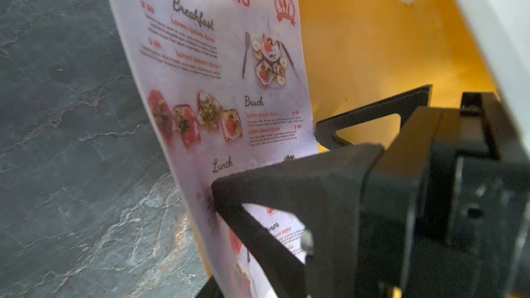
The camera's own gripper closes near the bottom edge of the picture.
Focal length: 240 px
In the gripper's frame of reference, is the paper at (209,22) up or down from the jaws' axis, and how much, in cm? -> 8.6 centimetres up
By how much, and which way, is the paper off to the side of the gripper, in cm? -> 4.0 centimetres left
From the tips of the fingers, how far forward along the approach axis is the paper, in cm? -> 7.2 centimetres
